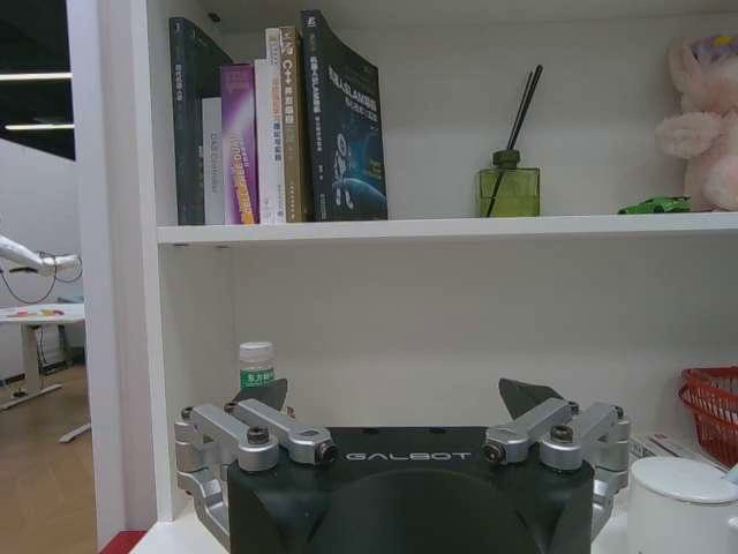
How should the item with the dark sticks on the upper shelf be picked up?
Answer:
Grip it gently by its body and keep it upright so that nothing spills.
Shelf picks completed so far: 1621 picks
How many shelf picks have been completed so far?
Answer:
1621 picks
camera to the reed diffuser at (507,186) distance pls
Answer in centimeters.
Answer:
67.9 cm.
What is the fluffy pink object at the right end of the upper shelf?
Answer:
It is a plush stuffed toy.
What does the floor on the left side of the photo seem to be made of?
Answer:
Wood or wood-look planks
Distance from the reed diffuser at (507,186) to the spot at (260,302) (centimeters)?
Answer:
43.1 cm.
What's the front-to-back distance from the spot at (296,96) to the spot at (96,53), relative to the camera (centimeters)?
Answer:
20.4 cm.
